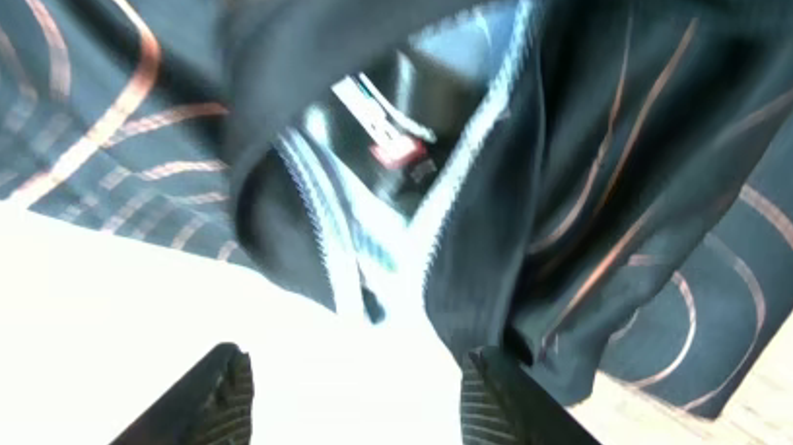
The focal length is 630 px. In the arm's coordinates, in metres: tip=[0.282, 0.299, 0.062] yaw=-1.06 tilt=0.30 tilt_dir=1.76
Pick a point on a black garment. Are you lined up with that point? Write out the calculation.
Black garment: pixel (751, 102)
Spot straight below the gripper: (432, 199)
Gap right in the picture ≈ 0.070 m
Gap up in the picture ≈ 0.026 m
Picture right, in the arm's axes = (cos(yaw), sin(yaw)) = (cos(-1.06), sin(-1.06)) = (0.489, -0.872)
Picture up, in the arm's axes = (-sin(yaw), cos(yaw)) = (0.872, 0.489)
Move = gap right × picture right + gap up × picture up = 0.070 × (0.489, -0.872) + 0.026 × (0.872, 0.489) = (0.057, -0.048) m
New position = tip + move = (0.282, 0.299) + (0.057, -0.048) = (0.339, 0.251) m
Length of the move = √(0.057² + (-0.048)²) = 0.075 m
Lined up (within 0.02 m)? 0.075 ≥ 0.02, so no
